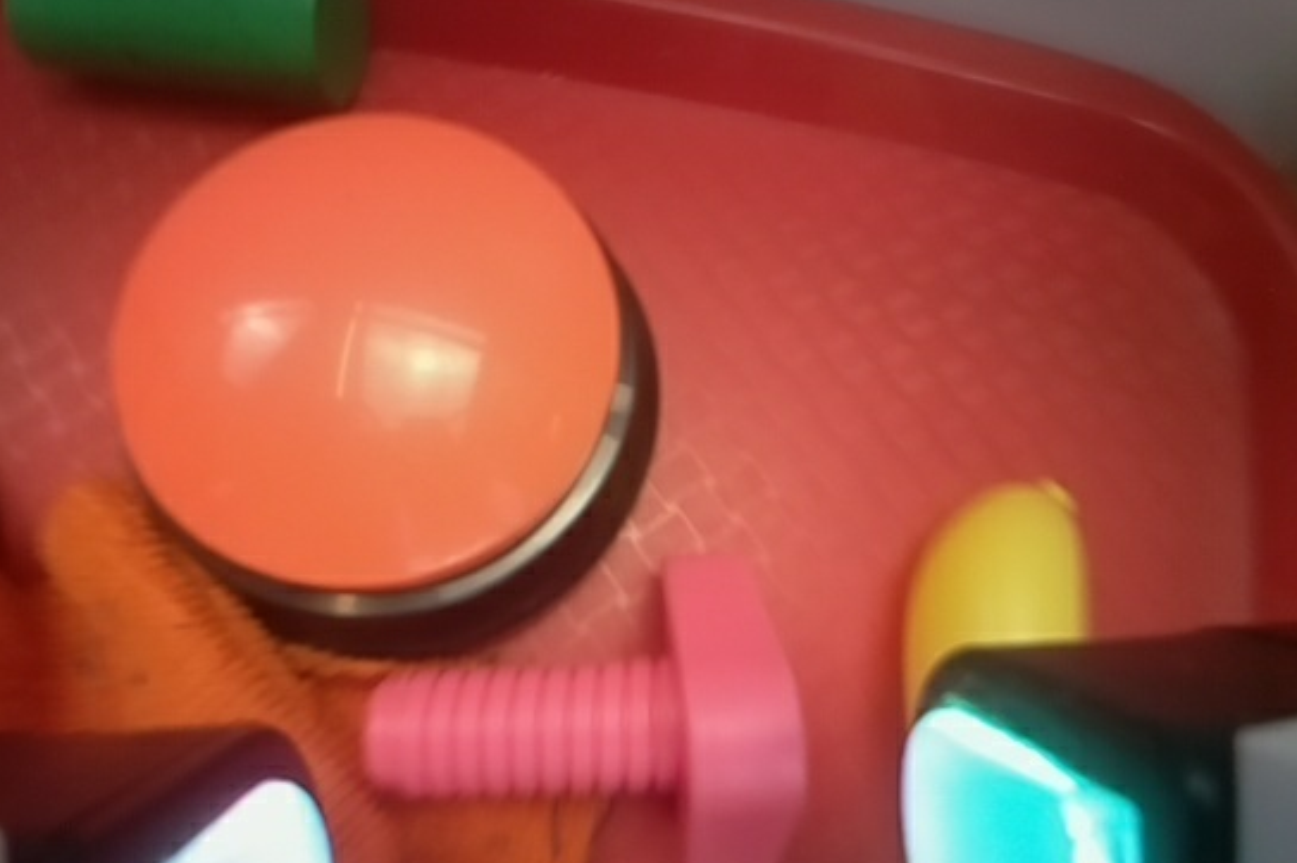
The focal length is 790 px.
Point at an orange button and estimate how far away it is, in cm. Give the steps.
Pixel: (368, 337)
Opposite edges: (113, 352), (618, 352)
Span in the image = 618 - 113 = 505 px
True span ~ 6.8 cm
Depth = focal length * true span / span in the image = 790 * 6.8 / 505 = 10.6 cm
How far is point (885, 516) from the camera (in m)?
0.139
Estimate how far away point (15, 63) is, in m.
0.147
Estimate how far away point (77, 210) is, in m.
0.141
